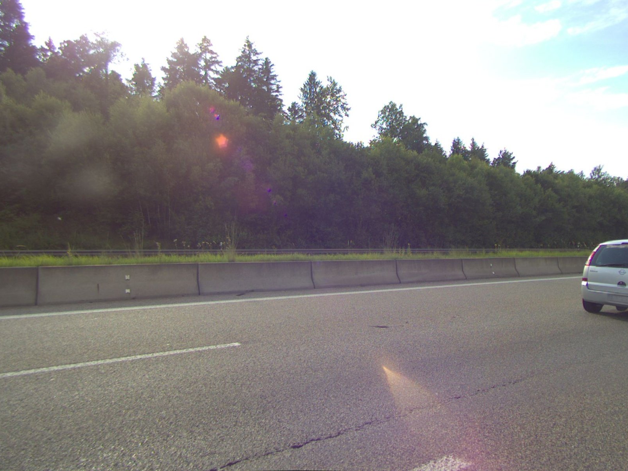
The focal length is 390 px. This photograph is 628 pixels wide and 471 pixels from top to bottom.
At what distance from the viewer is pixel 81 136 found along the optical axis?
2710 cm

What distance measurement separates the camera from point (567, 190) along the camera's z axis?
6066 centimetres

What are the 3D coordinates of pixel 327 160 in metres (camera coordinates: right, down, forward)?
(1.29, -7.29, 39.27)

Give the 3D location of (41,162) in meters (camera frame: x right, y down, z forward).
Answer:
(-22.09, -5.69, 30.65)

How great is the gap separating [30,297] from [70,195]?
26.0m

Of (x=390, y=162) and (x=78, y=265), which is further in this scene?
(x=390, y=162)

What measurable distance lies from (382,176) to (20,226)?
32511 millimetres

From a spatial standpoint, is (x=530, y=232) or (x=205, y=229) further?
(x=530, y=232)

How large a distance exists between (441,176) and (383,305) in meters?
42.7

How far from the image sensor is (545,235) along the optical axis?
190 ft

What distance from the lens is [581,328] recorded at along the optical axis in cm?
740

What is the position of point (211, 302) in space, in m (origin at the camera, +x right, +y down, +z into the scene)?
(-2.33, 1.45, 8.66)

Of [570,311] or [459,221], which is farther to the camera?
[459,221]

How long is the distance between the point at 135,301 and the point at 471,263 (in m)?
12.8

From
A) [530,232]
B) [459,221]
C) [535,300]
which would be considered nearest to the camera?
[535,300]

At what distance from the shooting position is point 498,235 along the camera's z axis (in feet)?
172

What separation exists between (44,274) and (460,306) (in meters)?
9.19

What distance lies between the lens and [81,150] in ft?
87.0

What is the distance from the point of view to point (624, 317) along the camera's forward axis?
23.8 feet

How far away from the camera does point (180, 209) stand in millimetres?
30878

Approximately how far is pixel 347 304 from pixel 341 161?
3258 centimetres

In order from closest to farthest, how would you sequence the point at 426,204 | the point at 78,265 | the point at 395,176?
1. the point at 78,265
2. the point at 395,176
3. the point at 426,204

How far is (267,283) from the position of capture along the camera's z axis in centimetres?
1102
